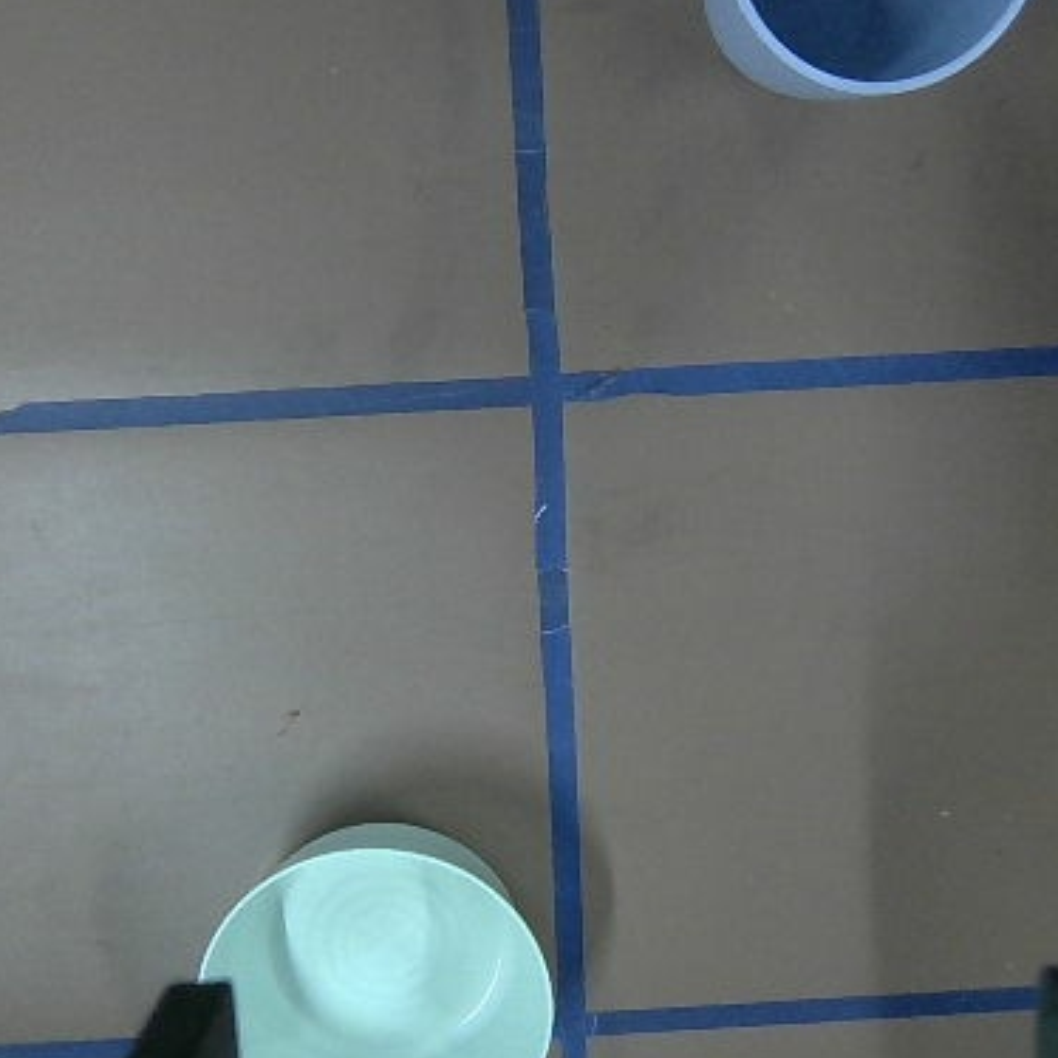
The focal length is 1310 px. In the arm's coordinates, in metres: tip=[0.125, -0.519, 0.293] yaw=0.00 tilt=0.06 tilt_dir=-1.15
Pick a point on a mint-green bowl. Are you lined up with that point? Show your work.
Mint-green bowl: at (386, 966)
Spot straight below the gripper: (553, 568)
Error right in the image ≈ -0.065 m
Error up in the image ≈ -0.147 m
Image right, in the arm's axes = (cos(yaw), sin(yaw)) = (cos(0.00), sin(0.00)) = (1.000, 0.000)
Image up, in the arm's axes = (-sin(yaw), cos(yaw)) = (0.000, 1.000)
Move = error right · image right + error up · image up = -0.065 · (1.000, 0.000) + (-0.147) · (0.000, 1.000) = (-0.065, -0.147) m
Target = tip + move = (0.125, -0.519) + (-0.065, -0.147) = (0.060, -0.666) m
Distance to move = √((-0.065)² + (-0.147)²) = 0.161 m
Lined up (within 0.02 m)? 0.161 ≥ 0.02, so no
